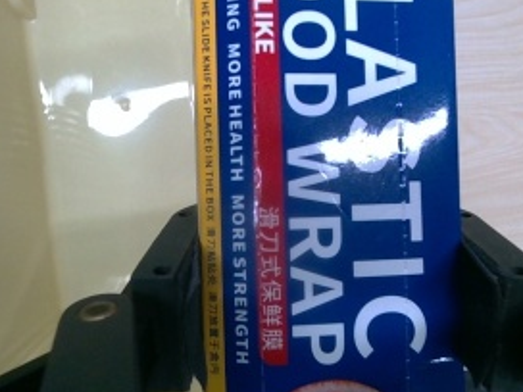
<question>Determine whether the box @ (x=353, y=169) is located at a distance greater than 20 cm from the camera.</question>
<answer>No.</answer>
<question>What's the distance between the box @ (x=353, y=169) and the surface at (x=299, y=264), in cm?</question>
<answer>2.2 cm.</answer>
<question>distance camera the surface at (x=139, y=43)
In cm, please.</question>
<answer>35.2 cm.</answer>
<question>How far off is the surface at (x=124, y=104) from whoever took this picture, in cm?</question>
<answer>35.4 cm.</answer>
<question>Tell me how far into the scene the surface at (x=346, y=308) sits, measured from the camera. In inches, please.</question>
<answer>3.2 in.</answer>
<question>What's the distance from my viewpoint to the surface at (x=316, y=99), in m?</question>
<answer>0.084 m.</answer>
